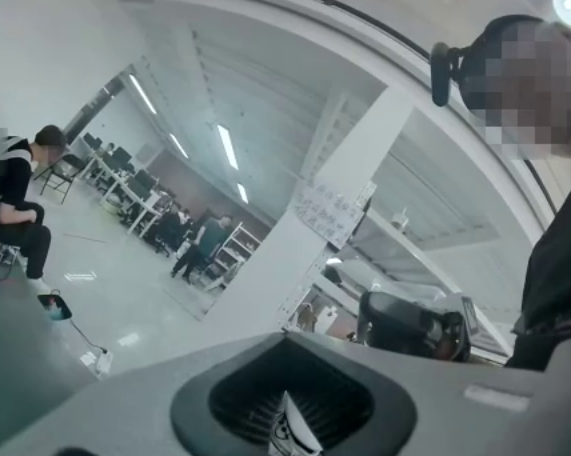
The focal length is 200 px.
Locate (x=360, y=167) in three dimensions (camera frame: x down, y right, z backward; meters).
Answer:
(-0.300, 0.370, -0.948)

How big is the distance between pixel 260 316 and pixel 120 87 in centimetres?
692.9

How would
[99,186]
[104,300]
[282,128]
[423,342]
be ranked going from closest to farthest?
[423,342] → [104,300] → [282,128] → [99,186]

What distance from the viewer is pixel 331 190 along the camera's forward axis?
2.943 ft

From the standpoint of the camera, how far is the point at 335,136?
7.257 feet

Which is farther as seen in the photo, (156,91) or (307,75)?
(156,91)

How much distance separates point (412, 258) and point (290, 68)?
75.96 inches

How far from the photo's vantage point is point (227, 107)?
2.943m

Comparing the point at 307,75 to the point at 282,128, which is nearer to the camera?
the point at 307,75

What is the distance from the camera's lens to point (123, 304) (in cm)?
184.8

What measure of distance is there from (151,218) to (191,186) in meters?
1.290

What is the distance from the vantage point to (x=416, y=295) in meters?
1.007

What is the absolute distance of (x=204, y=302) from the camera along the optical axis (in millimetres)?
3549

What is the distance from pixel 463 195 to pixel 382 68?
4.585 feet

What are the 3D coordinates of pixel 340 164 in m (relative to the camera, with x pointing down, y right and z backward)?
(-0.304, 0.265, -0.934)

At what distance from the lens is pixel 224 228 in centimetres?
437.1

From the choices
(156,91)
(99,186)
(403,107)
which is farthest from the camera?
(99,186)

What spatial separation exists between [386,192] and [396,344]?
2.535m

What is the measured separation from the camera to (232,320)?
73.8 centimetres

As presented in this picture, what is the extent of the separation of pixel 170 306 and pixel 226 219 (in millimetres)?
2219

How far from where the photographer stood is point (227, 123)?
3.382 m

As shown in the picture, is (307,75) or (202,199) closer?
(307,75)

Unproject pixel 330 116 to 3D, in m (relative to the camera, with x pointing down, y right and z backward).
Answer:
(-1.037, 0.417, -1.741)
